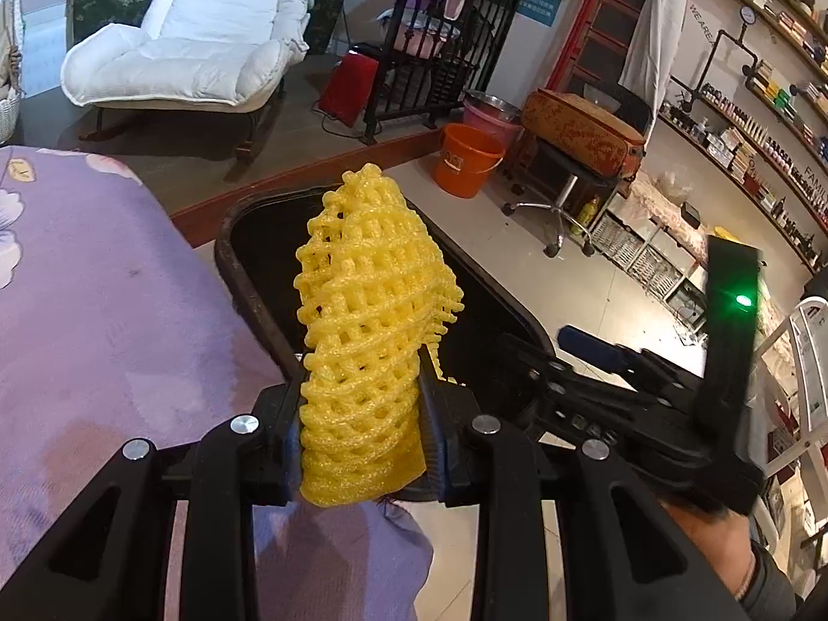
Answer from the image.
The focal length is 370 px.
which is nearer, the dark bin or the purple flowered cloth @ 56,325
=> the purple flowered cloth
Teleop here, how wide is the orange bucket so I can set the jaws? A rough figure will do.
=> approx. 24 cm
